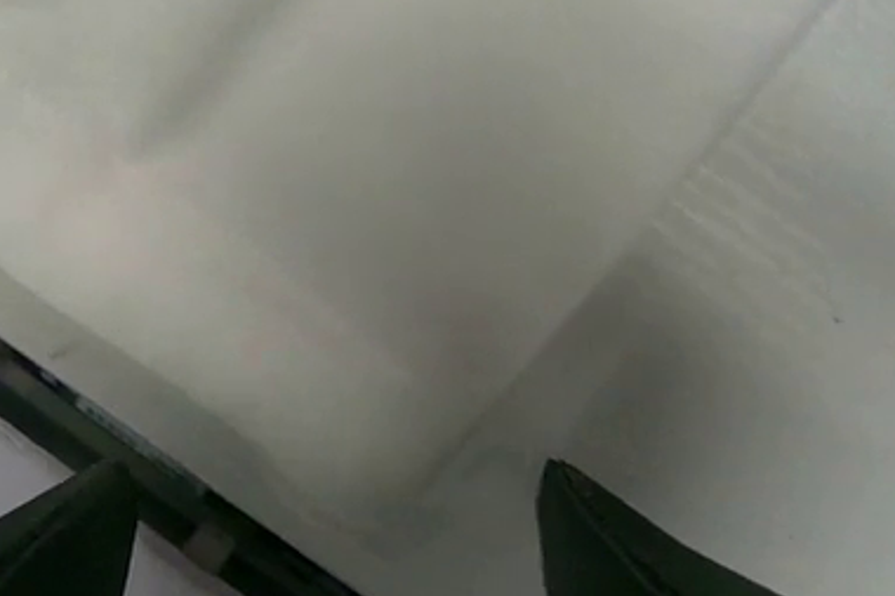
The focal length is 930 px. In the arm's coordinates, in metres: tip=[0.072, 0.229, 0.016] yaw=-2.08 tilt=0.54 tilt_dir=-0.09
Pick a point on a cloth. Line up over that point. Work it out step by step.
Cloth: pixel (314, 97)
Spot straight below the gripper: (336, 486)
Offset right in the image ≈ -0.002 m
Offset up in the image ≈ 0.061 m
Image right, in the arm's axes = (cos(yaw), sin(yaw)) = (cos(-2.08), sin(-2.08)) = (-0.487, -0.873)
Image up, in the arm's axes = (-sin(yaw), cos(yaw)) = (0.873, -0.487)
Move = offset right × image right + offset up × image up = -0.002 × (-0.487, -0.873) + 0.061 × (0.873, -0.487) = (0.054, -0.028) m
Goal = tip + move = (0.072, 0.229) + (0.054, -0.028) = (0.126, 0.201) m
Length of the move = √(0.054² + (-0.028)²) = 0.061 m
Lined up before moving (within 0.02 m)? 0.061 ≥ 0.02, so no
